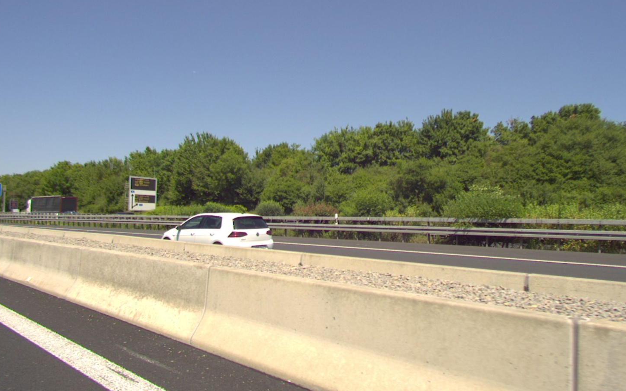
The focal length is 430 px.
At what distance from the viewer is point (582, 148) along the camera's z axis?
38586mm

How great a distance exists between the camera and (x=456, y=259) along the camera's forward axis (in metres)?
13.2

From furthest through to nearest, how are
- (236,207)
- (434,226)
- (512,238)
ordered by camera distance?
1. (236,207)
2. (434,226)
3. (512,238)

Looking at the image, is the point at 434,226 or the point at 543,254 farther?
the point at 434,226

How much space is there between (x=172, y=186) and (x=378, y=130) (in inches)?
1431

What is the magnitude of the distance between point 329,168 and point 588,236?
44337mm

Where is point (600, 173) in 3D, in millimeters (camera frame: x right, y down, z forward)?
(24502, -1837, 36779)

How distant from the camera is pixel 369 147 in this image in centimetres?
5407

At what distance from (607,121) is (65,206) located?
240 ft

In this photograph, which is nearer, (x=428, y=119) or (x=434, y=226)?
(x=434, y=226)

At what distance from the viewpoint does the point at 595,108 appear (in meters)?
44.2

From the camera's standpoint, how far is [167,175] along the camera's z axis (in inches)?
3103

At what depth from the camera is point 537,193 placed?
124 ft

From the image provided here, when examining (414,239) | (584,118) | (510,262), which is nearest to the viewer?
(510,262)

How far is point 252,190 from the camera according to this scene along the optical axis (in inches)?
2354

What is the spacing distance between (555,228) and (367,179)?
32.9 meters

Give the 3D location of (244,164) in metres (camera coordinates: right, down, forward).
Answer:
(-11.22, -4.92, 69.85)

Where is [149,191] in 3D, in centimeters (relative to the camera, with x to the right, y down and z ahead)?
(-2838, -61, 7462)

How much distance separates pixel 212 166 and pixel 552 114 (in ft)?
154

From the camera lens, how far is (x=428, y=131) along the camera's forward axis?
5098cm

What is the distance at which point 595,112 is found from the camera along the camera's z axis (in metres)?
44.8

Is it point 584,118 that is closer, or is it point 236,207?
point 584,118

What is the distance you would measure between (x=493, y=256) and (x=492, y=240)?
4.95m
